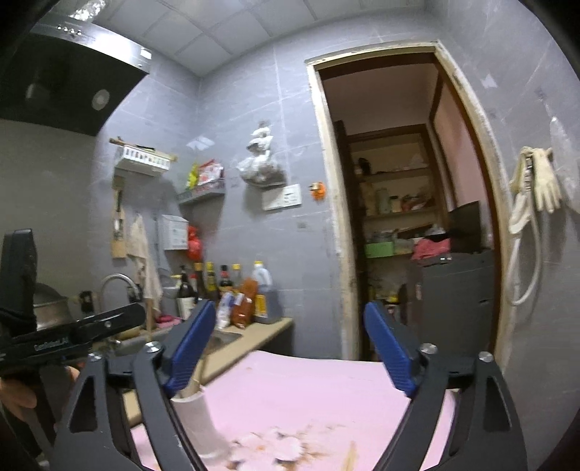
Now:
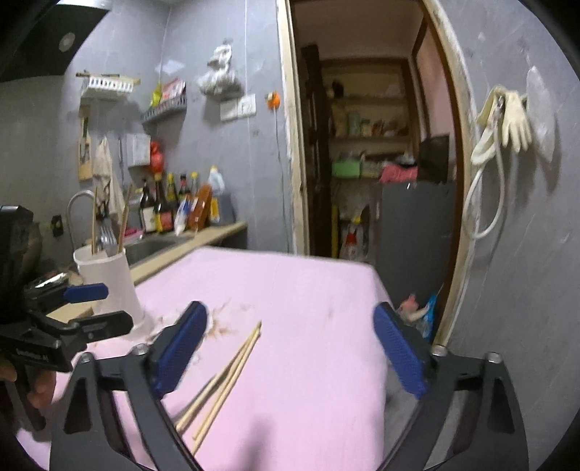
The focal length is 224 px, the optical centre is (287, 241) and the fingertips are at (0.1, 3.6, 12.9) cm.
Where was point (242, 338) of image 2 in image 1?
[339, 460]
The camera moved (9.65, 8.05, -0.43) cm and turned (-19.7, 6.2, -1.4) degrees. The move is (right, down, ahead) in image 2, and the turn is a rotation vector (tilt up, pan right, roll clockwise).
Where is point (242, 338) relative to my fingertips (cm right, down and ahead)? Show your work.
Match in image 1: (339, 460)
Lens distortion: too large to triangulate
Depth ≈ 27.3 cm
Right of the camera ≈ -6.0 cm
Down from the camera ≈ 12.8 cm
From the fingertips = (right, down, depth) − fingertips = (-6.0, 12.8, 27.3) − (0.1, 3.6, 12.9) = (-6.1, 9.2, 14.4) cm
Between the fingers? no
